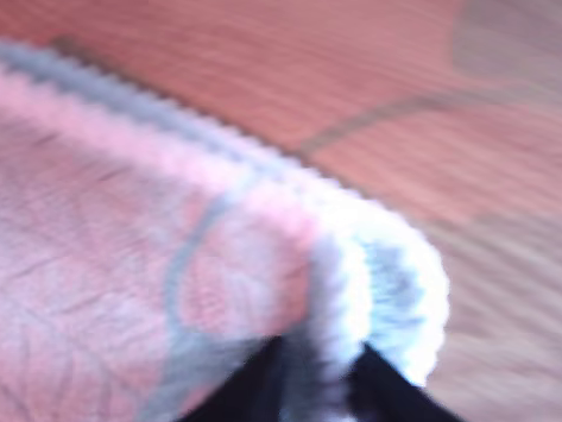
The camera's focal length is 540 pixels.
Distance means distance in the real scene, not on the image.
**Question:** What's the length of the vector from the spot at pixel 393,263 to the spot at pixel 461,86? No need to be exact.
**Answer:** 5cm

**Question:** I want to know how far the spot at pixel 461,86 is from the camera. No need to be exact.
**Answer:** 13cm

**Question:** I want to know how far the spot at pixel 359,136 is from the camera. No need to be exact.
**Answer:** 14cm

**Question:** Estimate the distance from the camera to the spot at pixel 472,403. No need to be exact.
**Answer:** 13cm

